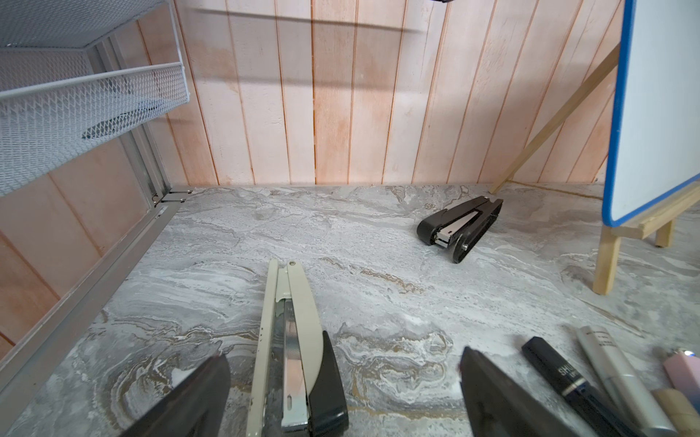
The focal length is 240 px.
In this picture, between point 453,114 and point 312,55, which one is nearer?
point 312,55

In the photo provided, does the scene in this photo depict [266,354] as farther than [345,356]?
No

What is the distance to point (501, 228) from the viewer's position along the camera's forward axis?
36.7 cm

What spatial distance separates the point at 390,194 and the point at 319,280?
8.68 inches

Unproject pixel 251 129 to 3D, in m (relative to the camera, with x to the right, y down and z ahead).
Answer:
(-0.160, -0.152, 0.423)

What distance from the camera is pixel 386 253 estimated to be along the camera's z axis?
1.026 feet

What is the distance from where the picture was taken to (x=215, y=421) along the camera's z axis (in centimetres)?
8.5

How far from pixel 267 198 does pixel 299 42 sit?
0.228m

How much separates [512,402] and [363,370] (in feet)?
0.499

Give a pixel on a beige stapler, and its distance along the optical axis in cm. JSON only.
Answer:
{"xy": [291, 340], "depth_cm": 19.5}

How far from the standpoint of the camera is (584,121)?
18.74 inches

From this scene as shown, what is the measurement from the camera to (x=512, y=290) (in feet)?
0.899

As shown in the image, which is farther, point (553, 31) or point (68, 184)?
point (553, 31)

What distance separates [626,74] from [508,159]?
33.4 centimetres

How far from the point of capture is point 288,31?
14.23 inches

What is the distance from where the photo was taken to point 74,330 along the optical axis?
21.3 cm

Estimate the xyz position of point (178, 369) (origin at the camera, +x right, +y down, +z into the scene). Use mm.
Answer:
(-130, 107, 192)

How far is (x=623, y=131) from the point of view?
0.664 ft
